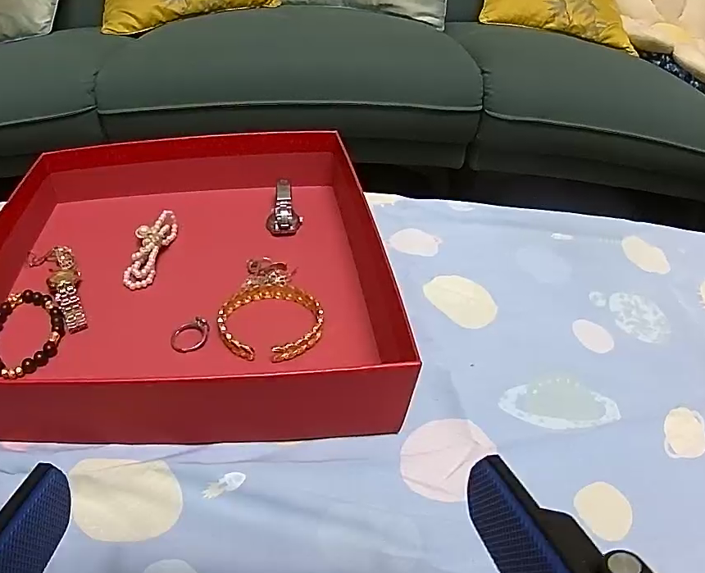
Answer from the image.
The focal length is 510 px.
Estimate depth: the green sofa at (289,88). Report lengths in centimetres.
81.1

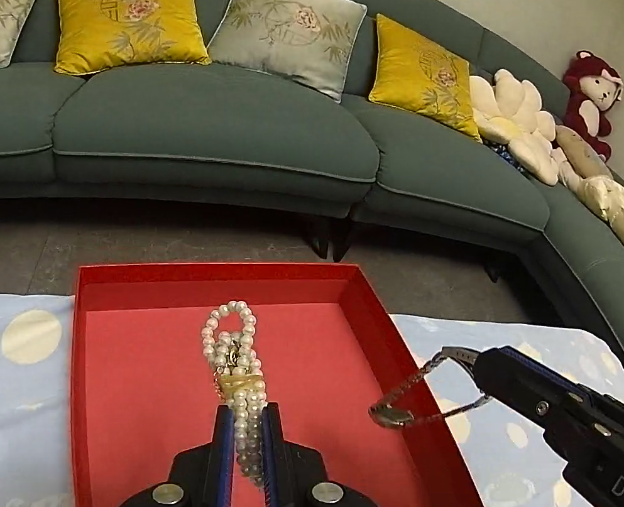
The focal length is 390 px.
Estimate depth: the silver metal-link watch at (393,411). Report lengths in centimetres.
21.0

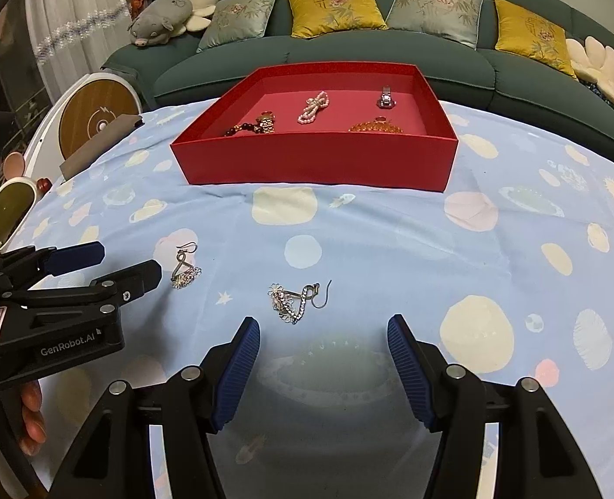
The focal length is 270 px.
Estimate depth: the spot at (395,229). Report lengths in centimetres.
17.7

